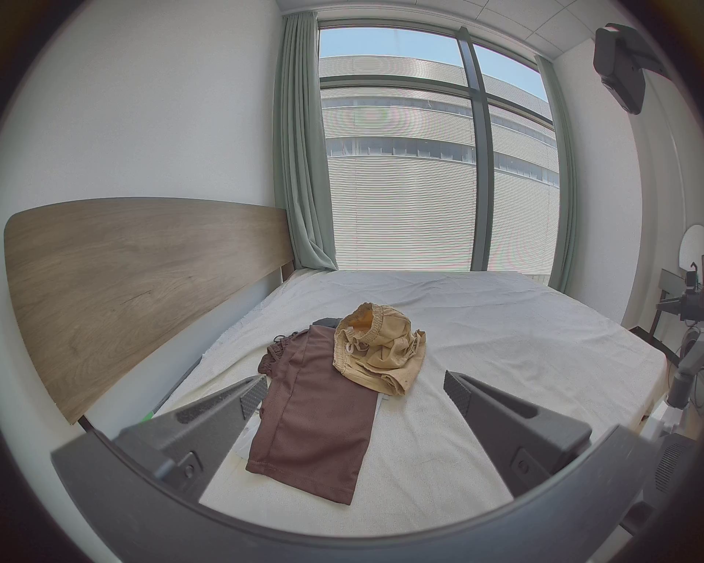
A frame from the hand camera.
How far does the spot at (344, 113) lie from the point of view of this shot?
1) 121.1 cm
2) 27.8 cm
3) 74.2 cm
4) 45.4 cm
1
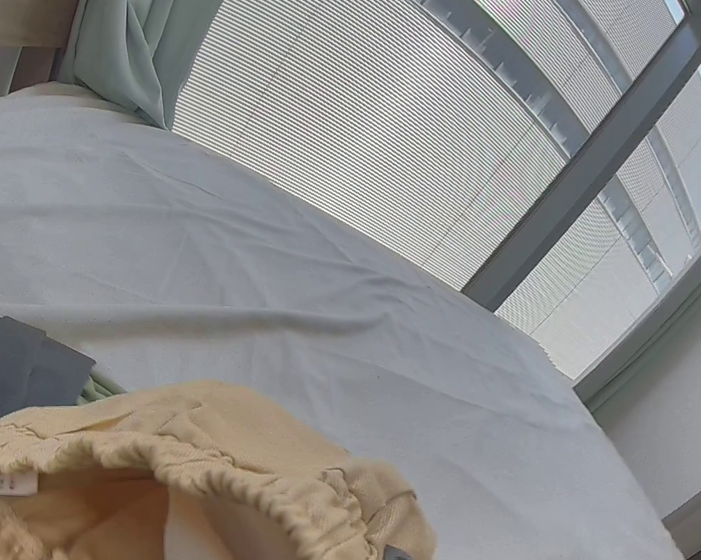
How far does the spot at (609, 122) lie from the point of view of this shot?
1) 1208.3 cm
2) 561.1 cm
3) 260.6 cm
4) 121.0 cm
4
